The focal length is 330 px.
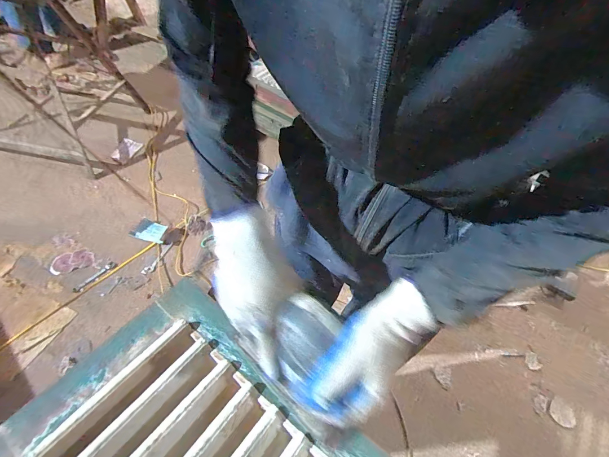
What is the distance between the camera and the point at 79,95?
170.7cm

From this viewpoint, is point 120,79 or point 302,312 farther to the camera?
point 120,79

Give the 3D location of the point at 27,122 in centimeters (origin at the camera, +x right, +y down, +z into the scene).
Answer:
(-167.9, -64.5, 200.2)

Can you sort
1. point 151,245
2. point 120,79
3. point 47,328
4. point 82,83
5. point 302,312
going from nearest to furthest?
point 302,312 → point 47,328 → point 151,245 → point 120,79 → point 82,83

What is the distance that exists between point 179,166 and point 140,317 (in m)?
1.411

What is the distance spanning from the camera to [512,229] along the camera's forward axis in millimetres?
287

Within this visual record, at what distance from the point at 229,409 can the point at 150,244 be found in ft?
3.957

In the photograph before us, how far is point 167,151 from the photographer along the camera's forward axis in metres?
1.801

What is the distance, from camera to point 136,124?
2.021 metres

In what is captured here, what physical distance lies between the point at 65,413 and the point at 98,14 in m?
2.651

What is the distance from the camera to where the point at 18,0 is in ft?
4.118

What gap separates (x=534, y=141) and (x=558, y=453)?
4.425 ft

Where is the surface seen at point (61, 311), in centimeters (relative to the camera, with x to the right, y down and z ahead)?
(-91.8, 31.2, 124.7)

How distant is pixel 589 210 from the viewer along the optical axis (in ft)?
0.836

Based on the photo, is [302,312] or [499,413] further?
[499,413]

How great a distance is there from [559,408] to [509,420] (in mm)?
199

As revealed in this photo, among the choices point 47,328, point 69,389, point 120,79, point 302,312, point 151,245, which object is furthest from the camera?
point 120,79

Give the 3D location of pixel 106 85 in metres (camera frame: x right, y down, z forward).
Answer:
(-1.148, -0.828, 1.909)

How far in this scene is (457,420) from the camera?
1.102m

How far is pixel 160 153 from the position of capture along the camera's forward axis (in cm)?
179.5

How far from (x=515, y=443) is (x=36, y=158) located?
243.0 cm

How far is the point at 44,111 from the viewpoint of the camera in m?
2.053

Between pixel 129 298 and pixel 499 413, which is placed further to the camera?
pixel 129 298
